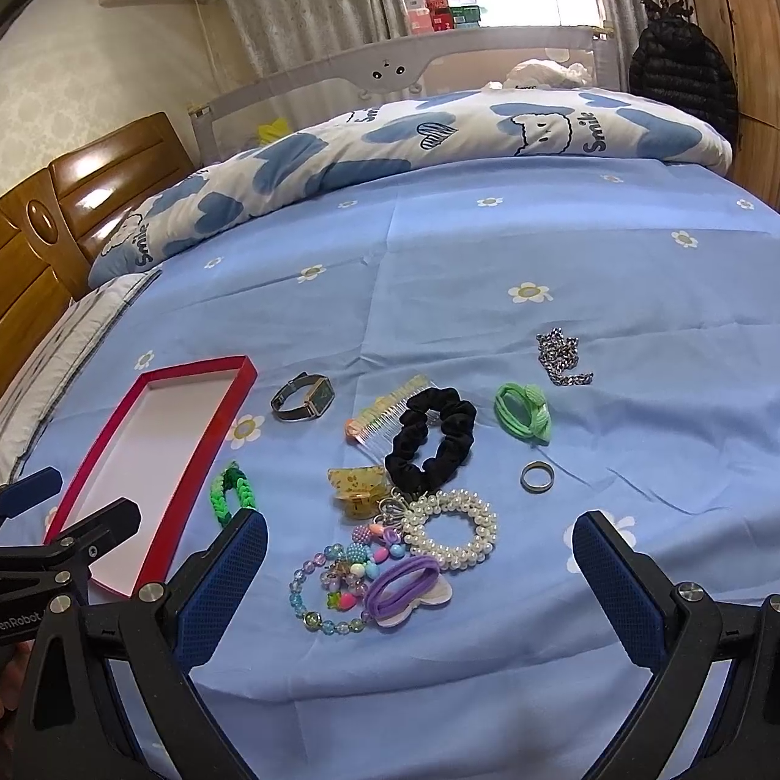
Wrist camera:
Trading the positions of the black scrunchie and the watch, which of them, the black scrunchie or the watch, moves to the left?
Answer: the black scrunchie
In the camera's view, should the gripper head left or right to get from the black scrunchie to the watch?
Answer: left
